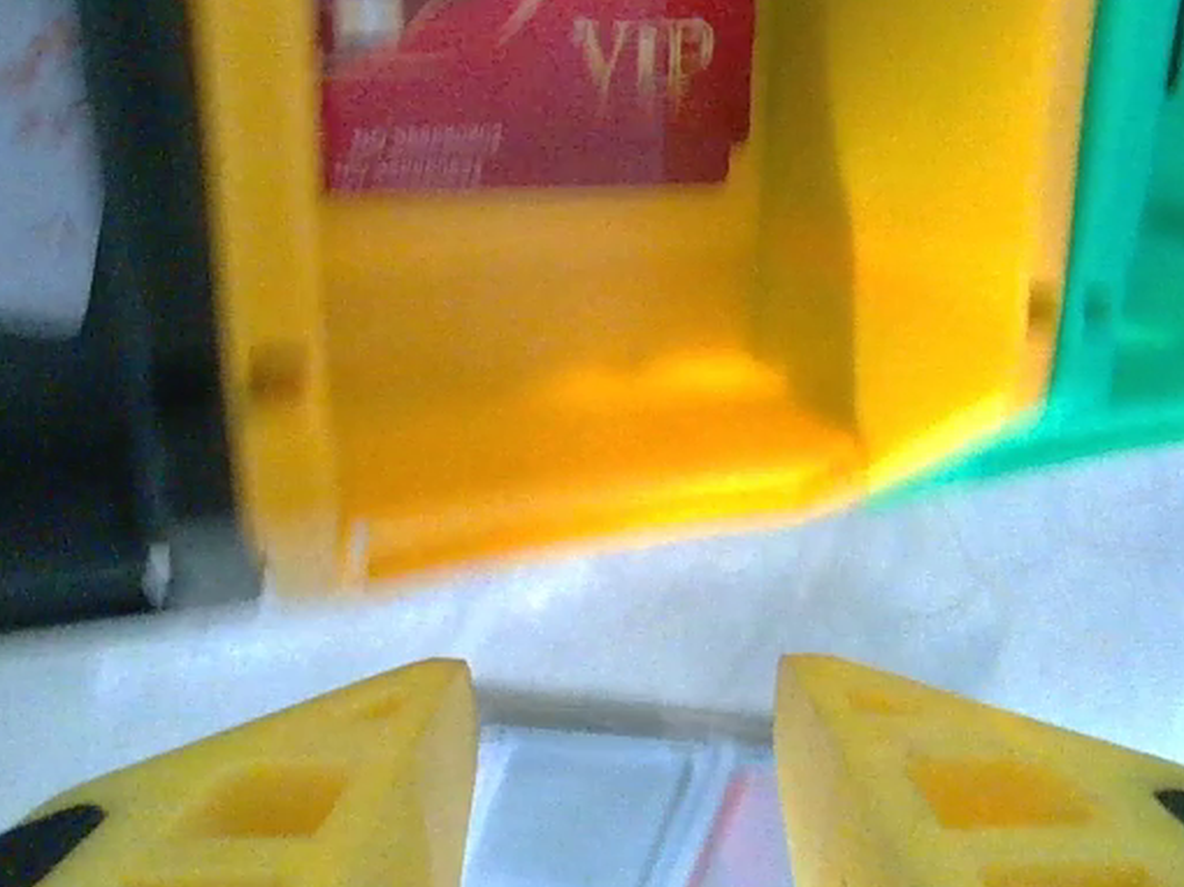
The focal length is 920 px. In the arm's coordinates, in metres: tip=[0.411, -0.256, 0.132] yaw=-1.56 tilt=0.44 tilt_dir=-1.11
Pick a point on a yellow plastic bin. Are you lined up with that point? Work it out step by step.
Yellow plastic bin: pixel (472, 377)
Where the gripper would land: (452, 455)
Gap right in the image ≈ 0.012 m
Gap up in the image ≈ 0.004 m
Image right, in the arm's axes = (cos(yaw), sin(yaw)) = (cos(-1.56), sin(-1.56)) = (0.011, -1.000)
Image up, in the arm's axes = (-sin(yaw), cos(yaw)) = (1.000, 0.011)
Move = gap right · image right + gap up · image up = 0.012 · (0.011, -1.000) + 0.004 · (1.000, 0.011) = (0.004, -0.012) m
New position = tip + move = (0.411, -0.256) + (0.004, -0.012) = (0.415, -0.268) m
Distance to move = √(0.004² + (-0.012)²) = 0.013 m
Lined up (within 0.02 m)? 0.013 < 0.02, so yes
